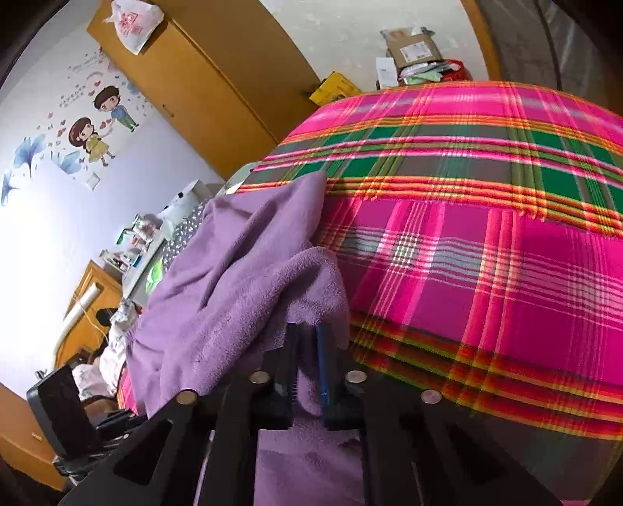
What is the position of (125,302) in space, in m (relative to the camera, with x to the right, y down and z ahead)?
(-1.038, 0.194, 1.054)

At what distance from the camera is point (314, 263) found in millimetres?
140

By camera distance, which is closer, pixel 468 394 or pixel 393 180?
pixel 468 394

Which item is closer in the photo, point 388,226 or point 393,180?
point 388,226

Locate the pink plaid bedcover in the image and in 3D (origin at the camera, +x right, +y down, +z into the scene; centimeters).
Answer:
(487, 273), at (10.5, 0.3, 11.5)

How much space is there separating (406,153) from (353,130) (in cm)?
12.8

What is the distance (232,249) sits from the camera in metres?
0.23

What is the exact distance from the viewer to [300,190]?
220 mm

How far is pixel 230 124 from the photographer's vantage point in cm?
98.6

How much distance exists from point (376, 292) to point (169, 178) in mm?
1752

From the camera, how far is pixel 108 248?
1185 millimetres

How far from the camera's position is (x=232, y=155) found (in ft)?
3.89

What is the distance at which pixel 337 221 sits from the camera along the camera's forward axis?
0.21 meters

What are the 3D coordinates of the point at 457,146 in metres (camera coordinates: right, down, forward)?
(0.144, -0.118, 0.182)

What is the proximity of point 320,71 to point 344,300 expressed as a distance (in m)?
1.49

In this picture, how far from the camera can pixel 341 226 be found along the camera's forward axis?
0.20 m

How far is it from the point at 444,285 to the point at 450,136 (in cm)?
17.7

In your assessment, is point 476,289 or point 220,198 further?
point 220,198
